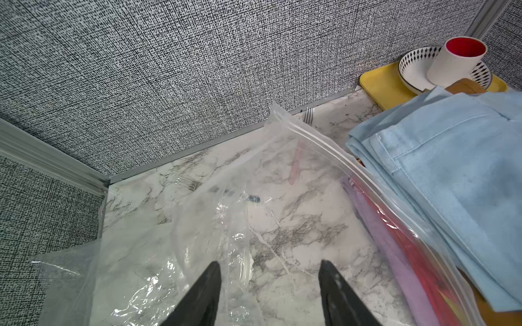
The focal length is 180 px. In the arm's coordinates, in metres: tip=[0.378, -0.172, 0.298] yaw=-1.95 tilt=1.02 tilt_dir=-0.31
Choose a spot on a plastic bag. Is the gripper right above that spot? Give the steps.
Plastic bag: at (269, 240)
Going straight down, the gripper lands at: (284, 279)
Gap right in the image ≈ -0.027 m
Gap up in the image ≈ 0.066 m
Image right, in the arm's axes = (cos(yaw), sin(yaw)) = (cos(-1.95), sin(-1.95)) = (-0.370, -0.929)
Image up, in the arm's axes = (-sin(yaw), cos(yaw)) = (0.929, -0.370)
Move = gap right × image right + gap up × image up = -0.027 × (-0.370, -0.929) + 0.066 × (0.929, -0.370) = (0.071, 0.001) m
Target = tip + move = (0.378, -0.172) + (0.071, 0.001) = (0.449, -0.171) m
Distance to move = √(0.071² + 0.001²) = 0.071 m
Lined up (within 0.02 m)? 0.071 ≥ 0.02, so no
